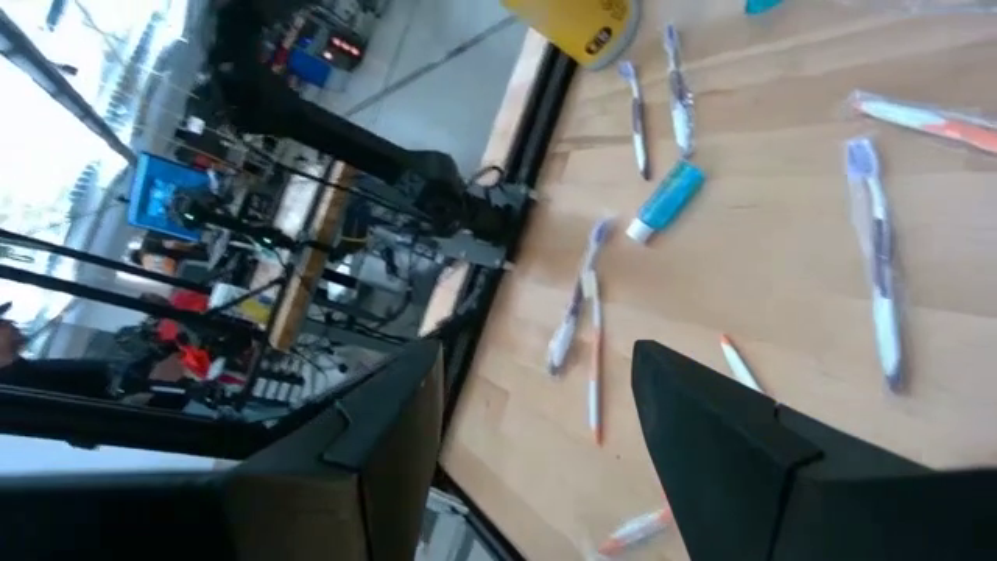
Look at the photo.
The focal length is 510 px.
Input: Estimate the straight-line distance from the gripper tips to the brush at pixel (860,153). Report lengths in m. A rough figure will do.
Output: 0.39 m
